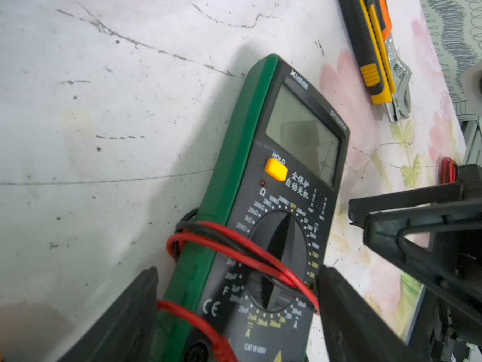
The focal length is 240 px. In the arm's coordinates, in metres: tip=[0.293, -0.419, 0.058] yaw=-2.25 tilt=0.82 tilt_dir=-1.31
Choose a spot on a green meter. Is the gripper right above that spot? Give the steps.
Green meter: pixel (270, 196)
Spot straight below the gripper: (227, 275)
Offset right in the image ≈ 0.027 m
Offset up in the image ≈ 0.031 m
Image right, in the arm's axes = (cos(yaw), sin(yaw)) = (cos(-2.25), sin(-2.25)) = (-0.628, -0.778)
Image up, in the arm's axes = (-sin(yaw), cos(yaw)) = (0.778, -0.628)
Move = offset right · image right + offset up · image up = 0.027 · (-0.628, -0.778) + 0.031 · (0.778, -0.628) = (0.007, -0.040) m
Target = tip + move = (0.293, -0.419) + (0.007, -0.040) = (0.300, -0.459) m
Distance to move = √(0.007² + (-0.040)²) = 0.041 m
Lined up (within 0.02 m)? 0.041 ≥ 0.02, so no
